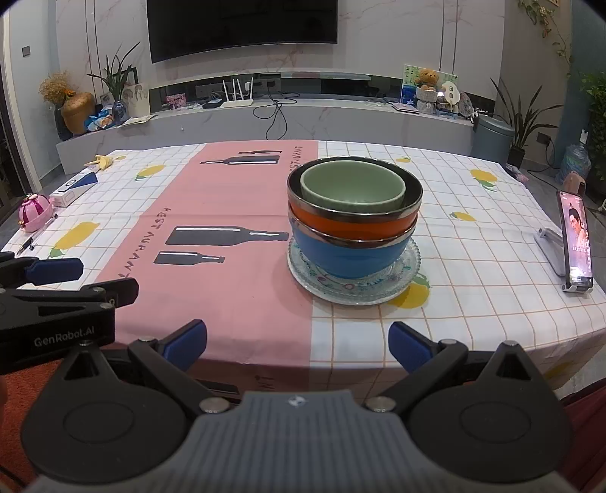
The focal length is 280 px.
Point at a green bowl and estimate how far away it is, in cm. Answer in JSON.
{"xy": [348, 185], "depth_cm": 26.5}
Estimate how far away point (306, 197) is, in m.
0.229
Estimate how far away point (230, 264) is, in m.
0.328
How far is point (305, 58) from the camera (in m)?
1.429
